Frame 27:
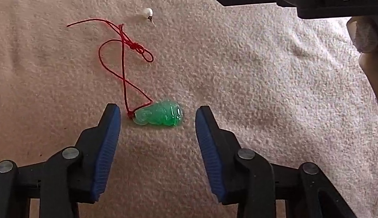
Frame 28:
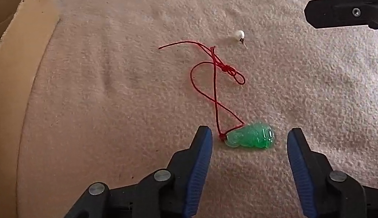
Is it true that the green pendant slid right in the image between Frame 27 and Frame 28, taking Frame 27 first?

Yes.

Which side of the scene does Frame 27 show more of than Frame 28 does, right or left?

Right.

